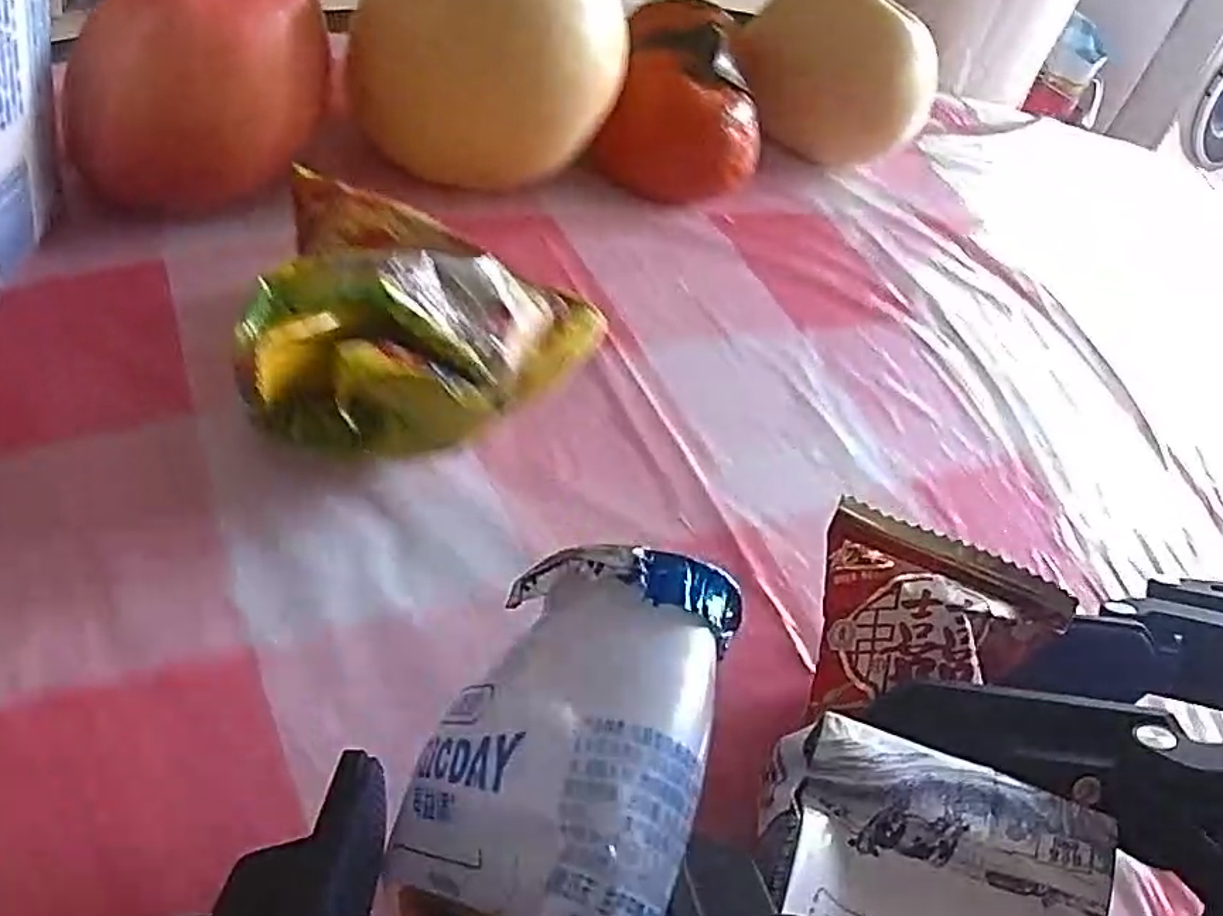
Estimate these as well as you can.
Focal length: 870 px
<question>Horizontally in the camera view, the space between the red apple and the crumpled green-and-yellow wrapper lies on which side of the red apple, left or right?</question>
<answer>right</answer>
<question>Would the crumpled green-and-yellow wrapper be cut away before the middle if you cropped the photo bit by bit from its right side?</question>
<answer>no</answer>
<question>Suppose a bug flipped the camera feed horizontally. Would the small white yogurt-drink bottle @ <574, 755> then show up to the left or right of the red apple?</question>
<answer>left</answer>
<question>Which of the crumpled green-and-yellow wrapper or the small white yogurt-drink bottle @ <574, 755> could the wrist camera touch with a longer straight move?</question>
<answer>the crumpled green-and-yellow wrapper</answer>
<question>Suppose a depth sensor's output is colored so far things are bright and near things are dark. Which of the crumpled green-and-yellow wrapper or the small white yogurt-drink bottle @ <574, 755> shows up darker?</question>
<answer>the small white yogurt-drink bottle</answer>
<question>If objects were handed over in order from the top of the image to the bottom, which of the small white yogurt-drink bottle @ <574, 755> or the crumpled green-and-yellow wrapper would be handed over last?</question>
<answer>the small white yogurt-drink bottle</answer>
